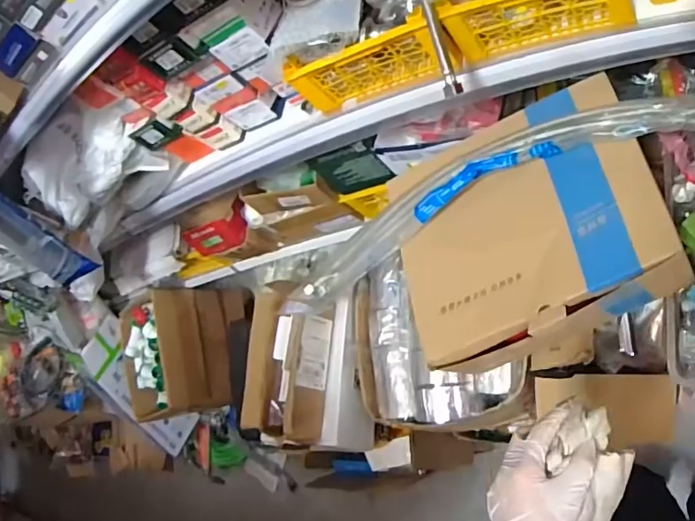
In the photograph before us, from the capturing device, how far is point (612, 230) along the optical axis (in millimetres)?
544

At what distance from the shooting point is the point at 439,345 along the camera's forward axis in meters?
0.660

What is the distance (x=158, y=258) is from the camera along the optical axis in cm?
135.4

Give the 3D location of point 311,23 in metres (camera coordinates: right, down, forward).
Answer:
(-0.064, -0.284, 0.625)

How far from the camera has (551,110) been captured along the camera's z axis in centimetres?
64.0

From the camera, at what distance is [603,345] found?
26.64 inches

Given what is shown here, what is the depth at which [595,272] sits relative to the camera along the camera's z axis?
0.545 metres

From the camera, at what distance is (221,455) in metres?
1.885

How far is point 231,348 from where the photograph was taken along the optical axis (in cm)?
144.8

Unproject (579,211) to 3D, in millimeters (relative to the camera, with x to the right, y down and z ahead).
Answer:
(262, -59, 579)

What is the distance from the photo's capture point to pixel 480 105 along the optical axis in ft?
2.520
